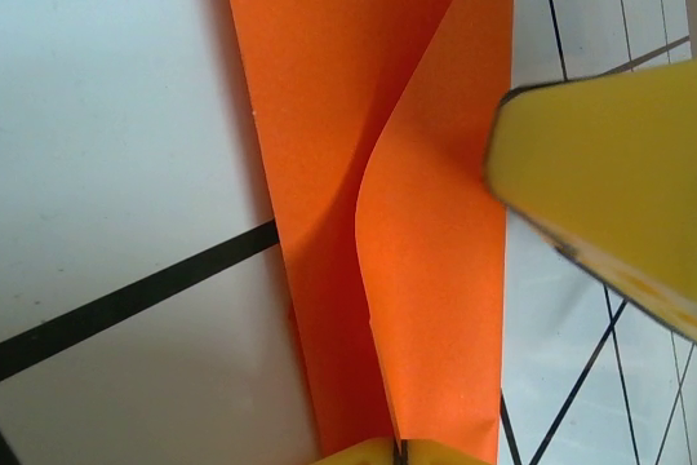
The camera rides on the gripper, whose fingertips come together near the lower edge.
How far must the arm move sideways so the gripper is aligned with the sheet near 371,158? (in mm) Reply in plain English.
Just about 6 mm left.
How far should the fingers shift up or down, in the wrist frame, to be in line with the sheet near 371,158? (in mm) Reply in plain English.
Looks like 49 mm up.
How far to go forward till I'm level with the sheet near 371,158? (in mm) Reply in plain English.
Approximately 31 mm.
